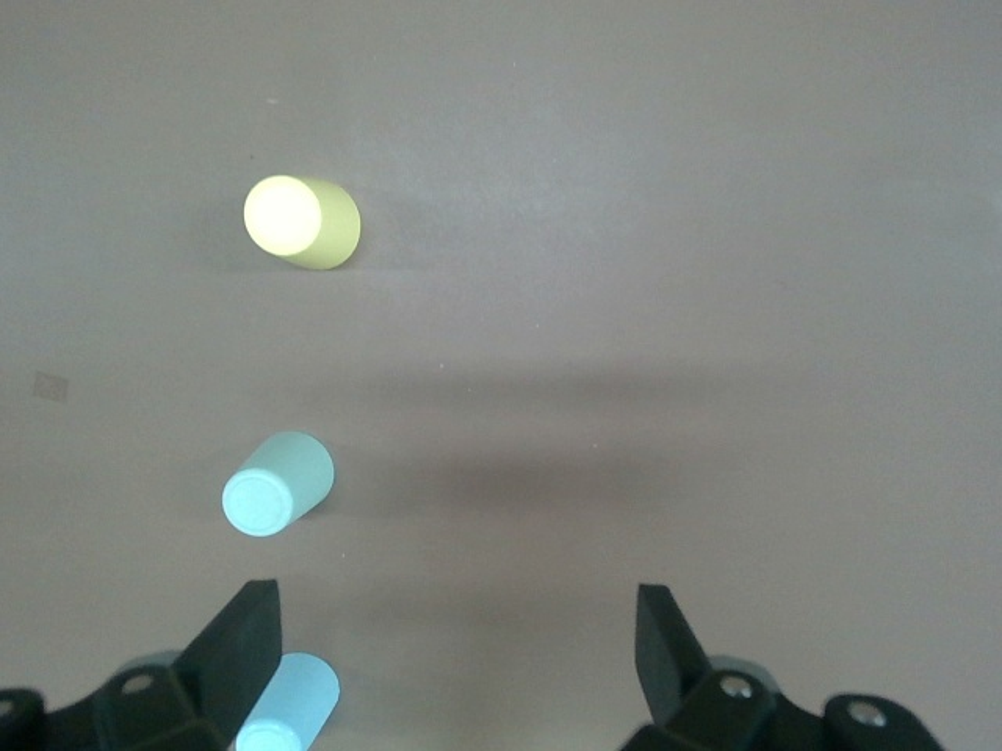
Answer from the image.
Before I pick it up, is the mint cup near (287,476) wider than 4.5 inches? no
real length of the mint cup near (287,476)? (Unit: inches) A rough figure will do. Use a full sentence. Measured end to end, the mint cup near (287,476) is approximately 4 inches.
